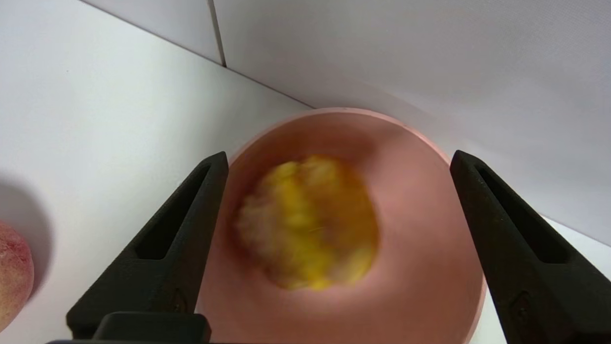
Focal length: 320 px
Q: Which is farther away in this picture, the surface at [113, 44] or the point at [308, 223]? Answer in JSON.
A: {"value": "surface at [113, 44]"}
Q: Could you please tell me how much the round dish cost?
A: I'm sorry, but the photo can't tell me what the dish cost.
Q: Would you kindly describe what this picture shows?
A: A view from above shows a gripper's two dark fingers over a pinkish round dish holding a blurry yellow-orange item, on a white surface.
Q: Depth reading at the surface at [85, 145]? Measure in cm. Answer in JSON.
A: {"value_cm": 22.5}
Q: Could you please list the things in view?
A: I can see a pinkish round dish, a blurry yellow and orange item in it, two black gripper fingers, part of a reddish rounded object, and a white surface.
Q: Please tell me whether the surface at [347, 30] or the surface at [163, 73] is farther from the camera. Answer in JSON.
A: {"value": "surface at [163, 73]"}
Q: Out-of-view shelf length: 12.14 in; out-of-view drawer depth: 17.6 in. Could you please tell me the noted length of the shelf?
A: 12.14 in
